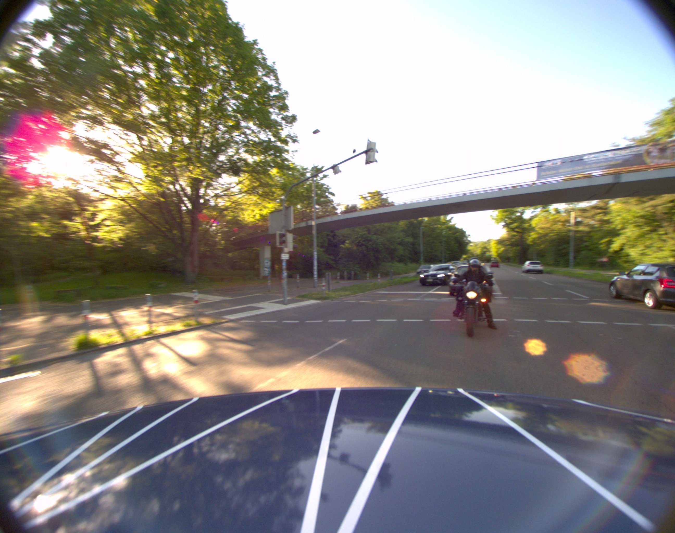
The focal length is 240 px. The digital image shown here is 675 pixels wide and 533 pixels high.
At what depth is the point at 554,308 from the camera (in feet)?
25.6

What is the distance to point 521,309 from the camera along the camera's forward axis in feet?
25.5

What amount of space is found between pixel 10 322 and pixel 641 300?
829 inches

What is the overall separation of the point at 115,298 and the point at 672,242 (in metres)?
38.8

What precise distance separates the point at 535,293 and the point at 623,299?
2.65 metres

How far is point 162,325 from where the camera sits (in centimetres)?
734

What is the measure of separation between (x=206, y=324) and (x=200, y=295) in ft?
23.9

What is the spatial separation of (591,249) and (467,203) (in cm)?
3145

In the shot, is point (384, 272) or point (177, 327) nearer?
point (177, 327)

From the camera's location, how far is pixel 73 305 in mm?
10923

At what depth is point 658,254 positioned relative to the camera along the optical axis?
63.7 feet

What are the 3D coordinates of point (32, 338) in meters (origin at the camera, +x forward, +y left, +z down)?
(6.18, 7.98, 1.80)

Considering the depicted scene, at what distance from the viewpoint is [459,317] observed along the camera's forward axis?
18.3 ft

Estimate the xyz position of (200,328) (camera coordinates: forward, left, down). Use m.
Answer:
(6.93, 4.03, 1.72)

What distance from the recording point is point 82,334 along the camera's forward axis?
6.46m

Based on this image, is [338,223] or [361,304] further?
[338,223]

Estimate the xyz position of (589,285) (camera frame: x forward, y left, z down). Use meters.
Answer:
(13.86, -14.63, 0.98)

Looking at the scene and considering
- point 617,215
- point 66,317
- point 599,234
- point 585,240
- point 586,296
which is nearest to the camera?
point 66,317

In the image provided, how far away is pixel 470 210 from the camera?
55.3 feet

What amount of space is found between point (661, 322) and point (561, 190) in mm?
9569

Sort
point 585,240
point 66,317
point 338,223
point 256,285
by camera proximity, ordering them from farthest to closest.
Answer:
point 585,240, point 338,223, point 256,285, point 66,317

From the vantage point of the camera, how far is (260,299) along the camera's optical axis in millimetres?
11818
